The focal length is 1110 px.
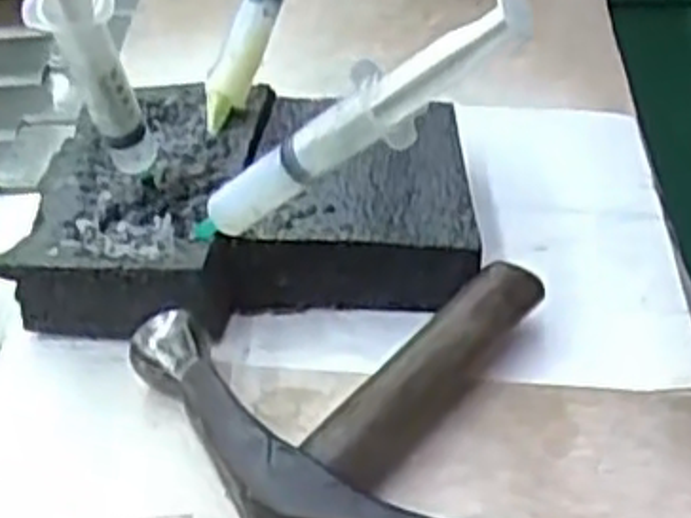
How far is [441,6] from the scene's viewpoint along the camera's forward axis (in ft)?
1.845

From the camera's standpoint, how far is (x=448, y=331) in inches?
14.17

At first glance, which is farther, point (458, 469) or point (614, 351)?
point (614, 351)

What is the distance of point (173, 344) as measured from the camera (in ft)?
1.192

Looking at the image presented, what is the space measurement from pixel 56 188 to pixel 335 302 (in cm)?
11.8

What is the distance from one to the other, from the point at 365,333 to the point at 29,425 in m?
0.128

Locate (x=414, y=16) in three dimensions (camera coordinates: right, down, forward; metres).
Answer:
(0.034, -0.119, 0.560)

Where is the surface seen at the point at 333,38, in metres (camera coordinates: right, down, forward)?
(-0.006, -0.106, 0.548)

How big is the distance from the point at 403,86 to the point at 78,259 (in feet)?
0.446

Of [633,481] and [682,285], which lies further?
[682,285]

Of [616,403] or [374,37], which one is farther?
[374,37]

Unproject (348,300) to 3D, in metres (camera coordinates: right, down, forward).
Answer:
(0.001, 0.015, 0.401)

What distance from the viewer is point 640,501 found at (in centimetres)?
33.1

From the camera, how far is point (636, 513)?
1.075 ft

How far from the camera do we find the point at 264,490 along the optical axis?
0.314 meters

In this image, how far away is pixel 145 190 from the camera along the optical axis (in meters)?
0.422

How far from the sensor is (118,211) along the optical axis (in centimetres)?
41.5

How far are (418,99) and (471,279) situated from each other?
8.4 cm

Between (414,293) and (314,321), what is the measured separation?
38mm

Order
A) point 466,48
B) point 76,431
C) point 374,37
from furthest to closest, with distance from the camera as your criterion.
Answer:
point 374,37, point 76,431, point 466,48

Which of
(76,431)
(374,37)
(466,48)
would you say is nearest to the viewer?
(466,48)

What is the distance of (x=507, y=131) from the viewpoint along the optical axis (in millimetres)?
487

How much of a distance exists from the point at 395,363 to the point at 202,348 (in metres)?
0.065
